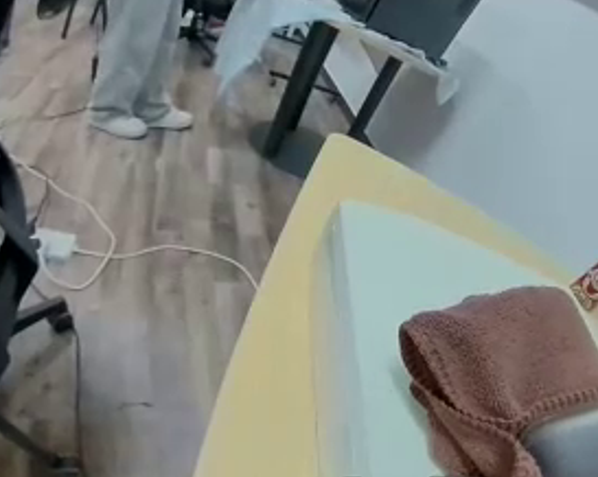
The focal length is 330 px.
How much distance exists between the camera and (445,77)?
4.263ft

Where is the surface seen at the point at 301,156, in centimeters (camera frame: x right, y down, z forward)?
(0.5, -45.6, 189.9)

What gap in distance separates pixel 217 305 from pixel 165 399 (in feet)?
1.118

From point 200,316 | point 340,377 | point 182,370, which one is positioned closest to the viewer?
point 340,377

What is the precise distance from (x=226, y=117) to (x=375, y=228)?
1944 mm

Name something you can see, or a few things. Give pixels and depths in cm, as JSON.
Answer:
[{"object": "cloth", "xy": [509, 373], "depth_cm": 8.6}]

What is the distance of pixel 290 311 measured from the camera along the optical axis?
0.200 meters

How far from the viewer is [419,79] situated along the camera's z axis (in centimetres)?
179.2

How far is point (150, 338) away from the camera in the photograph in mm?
936

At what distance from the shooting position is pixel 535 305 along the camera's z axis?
3.73 inches

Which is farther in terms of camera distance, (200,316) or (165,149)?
(165,149)

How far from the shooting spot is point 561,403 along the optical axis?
75 mm

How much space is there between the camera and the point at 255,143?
1838 mm

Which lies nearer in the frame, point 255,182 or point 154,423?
point 154,423

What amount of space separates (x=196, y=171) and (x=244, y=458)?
4.913 ft

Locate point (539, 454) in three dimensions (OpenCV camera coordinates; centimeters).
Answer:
(7.2, 6.5, 6.9)

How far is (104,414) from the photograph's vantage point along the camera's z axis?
0.750 meters

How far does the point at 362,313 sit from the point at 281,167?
1669 millimetres
